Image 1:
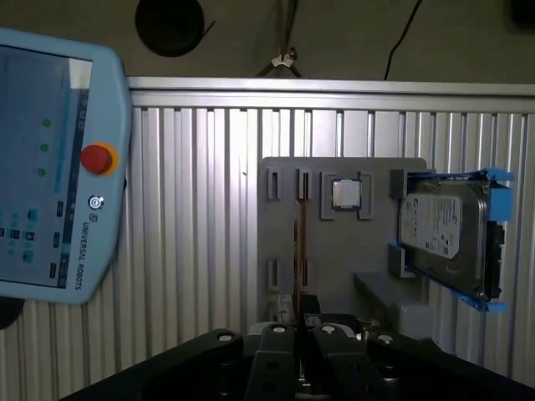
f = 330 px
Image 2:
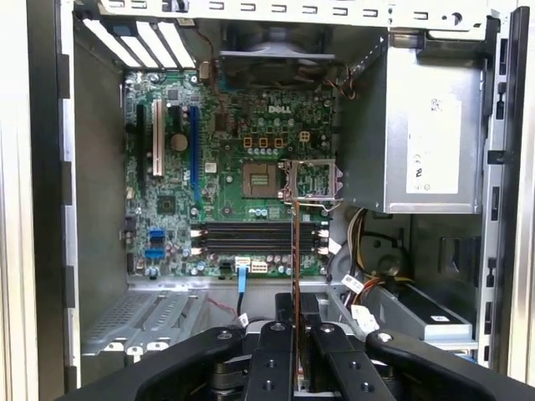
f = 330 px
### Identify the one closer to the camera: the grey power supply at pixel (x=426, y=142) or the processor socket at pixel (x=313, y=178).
the grey power supply

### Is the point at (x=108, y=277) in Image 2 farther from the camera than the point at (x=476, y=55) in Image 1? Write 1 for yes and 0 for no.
0

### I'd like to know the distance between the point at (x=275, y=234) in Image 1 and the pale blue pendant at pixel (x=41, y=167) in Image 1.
27.7cm

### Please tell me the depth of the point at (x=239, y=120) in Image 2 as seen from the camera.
39.0cm

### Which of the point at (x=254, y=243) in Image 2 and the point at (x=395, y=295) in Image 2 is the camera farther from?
the point at (x=254, y=243) in Image 2

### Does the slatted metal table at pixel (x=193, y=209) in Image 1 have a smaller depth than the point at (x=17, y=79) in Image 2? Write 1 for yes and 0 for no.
0

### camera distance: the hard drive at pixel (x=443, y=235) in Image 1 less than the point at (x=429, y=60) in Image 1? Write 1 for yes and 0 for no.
1

